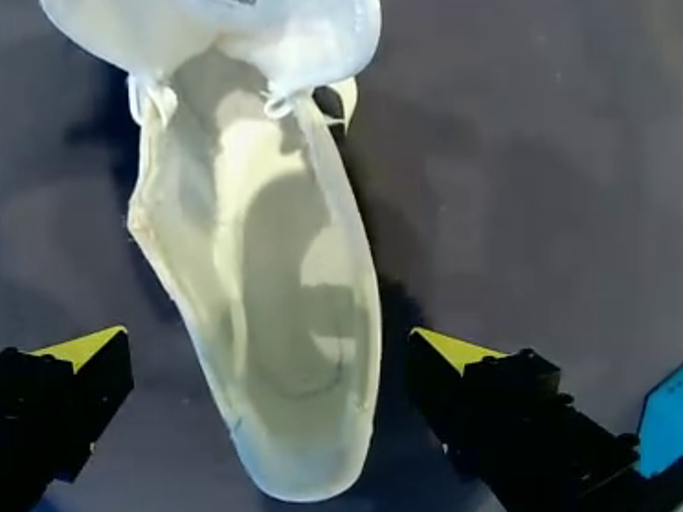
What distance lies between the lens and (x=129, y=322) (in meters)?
0.219

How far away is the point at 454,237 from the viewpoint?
22.9 centimetres

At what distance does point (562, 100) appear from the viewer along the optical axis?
22.3 cm

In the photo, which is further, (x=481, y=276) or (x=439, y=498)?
(x=439, y=498)

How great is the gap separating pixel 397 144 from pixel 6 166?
27.1 centimetres

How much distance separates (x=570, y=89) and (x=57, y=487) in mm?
531

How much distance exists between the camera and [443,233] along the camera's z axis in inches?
8.98

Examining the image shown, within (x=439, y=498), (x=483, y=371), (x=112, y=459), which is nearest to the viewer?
(x=483, y=371)

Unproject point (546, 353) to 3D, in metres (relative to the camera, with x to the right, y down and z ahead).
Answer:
(0.152, 0.075, 0.250)

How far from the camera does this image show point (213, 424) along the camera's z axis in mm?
236

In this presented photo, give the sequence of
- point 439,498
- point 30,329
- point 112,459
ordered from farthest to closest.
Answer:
point 439,498
point 112,459
point 30,329

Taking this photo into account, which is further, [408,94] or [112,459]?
[112,459]

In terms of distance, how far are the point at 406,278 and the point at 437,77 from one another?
0.122 meters

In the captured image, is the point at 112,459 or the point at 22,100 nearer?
the point at 22,100

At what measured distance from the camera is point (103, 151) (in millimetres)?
201

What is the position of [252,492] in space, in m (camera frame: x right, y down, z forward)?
(-0.057, 0.183, 0.249)

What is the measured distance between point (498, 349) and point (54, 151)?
0.327m

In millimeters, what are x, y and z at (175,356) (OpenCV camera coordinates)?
(-103, 68, 226)

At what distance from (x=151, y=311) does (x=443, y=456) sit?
230 millimetres

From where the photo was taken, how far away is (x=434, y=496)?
0.863ft

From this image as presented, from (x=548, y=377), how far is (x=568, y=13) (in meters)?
0.274

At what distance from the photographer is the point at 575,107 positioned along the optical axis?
224mm

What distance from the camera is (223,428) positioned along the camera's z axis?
0.237 m
